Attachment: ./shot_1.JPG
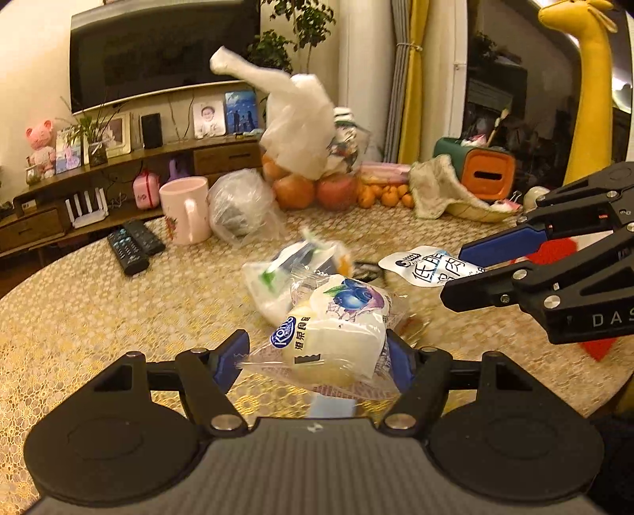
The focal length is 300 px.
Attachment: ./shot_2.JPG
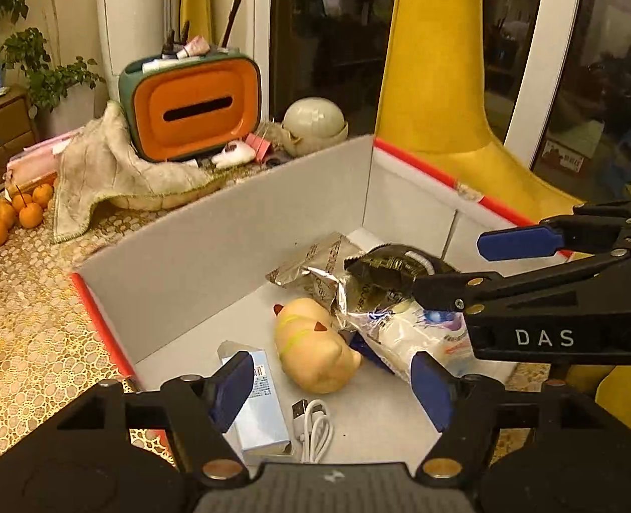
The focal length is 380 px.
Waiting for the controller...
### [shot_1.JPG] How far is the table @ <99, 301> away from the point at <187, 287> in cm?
13.6

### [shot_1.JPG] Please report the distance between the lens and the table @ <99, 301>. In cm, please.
32.9

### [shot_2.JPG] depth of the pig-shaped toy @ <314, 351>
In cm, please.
23.6

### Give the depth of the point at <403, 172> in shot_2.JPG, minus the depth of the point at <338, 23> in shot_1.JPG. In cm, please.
-106.1

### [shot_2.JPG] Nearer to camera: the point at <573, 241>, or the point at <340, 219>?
point at <573, 241>

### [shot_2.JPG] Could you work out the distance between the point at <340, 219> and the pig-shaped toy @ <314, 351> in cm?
16.9

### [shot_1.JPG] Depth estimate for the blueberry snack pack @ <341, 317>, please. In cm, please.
12.7

